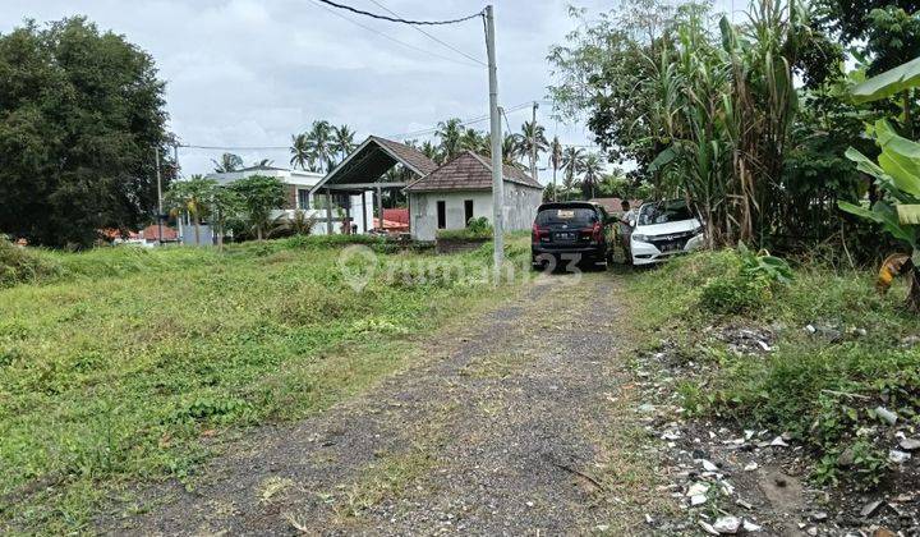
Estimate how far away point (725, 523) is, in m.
2.883
